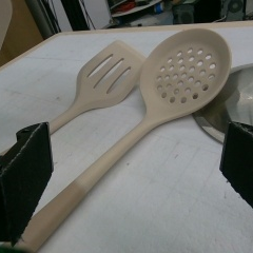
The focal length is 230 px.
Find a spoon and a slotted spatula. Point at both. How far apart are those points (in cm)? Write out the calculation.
Spoon: pixel (185, 68), depth ≈ 25.3 cm
Slotted spatula: pixel (105, 74), depth ≈ 30.8 cm
Offset across the image ≈ 8.9 cm
Depth offset = 30.8 − 25.3 = 5.5 cm
Total distance = √(offset across the image² + depth offset²) = √(8.9² + 5.5²) = 10.5 cm
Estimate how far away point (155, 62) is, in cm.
27.7
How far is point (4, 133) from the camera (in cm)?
32.9
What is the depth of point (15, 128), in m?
0.332
